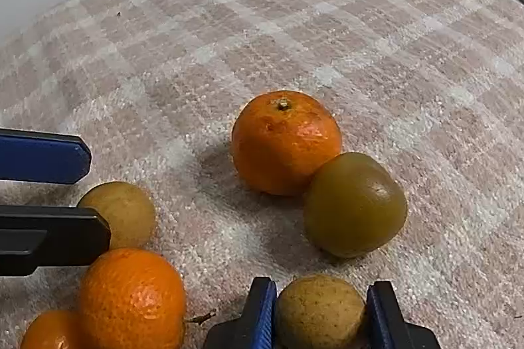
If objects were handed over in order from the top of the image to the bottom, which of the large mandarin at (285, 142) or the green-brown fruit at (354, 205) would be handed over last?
the green-brown fruit
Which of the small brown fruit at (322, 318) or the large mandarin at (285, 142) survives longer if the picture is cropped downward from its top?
the small brown fruit
